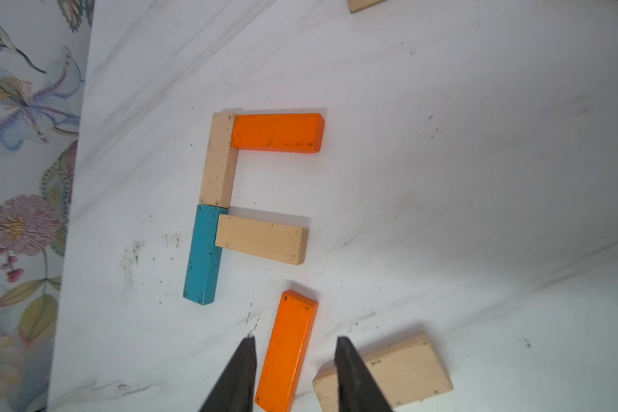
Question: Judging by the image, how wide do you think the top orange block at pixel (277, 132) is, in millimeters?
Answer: 31 mm

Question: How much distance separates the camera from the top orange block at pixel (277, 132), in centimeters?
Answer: 22.1 cm

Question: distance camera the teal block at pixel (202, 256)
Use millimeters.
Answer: 243 mm

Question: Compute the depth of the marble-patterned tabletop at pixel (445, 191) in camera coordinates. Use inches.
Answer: 6.8 in

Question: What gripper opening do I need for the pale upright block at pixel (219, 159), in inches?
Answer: 1.3 in

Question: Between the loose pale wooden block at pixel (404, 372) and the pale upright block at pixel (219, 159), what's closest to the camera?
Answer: The loose pale wooden block

